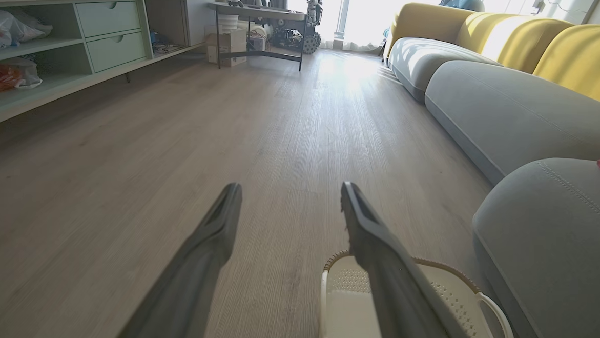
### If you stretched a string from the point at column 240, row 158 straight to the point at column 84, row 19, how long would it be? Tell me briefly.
About 94.7 centimeters.

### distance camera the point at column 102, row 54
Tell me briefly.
117.7 centimeters.

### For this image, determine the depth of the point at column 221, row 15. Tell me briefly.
The depth is 191.5 centimeters.

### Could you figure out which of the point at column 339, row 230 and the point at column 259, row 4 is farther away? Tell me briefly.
The point at column 259, row 4 is more distant.

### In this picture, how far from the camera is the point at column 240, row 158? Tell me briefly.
Maybe 101.4 centimeters.

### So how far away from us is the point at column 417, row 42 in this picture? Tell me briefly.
Estimated at 215.9 centimeters.

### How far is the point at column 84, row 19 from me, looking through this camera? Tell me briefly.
103.3 centimeters from the camera.

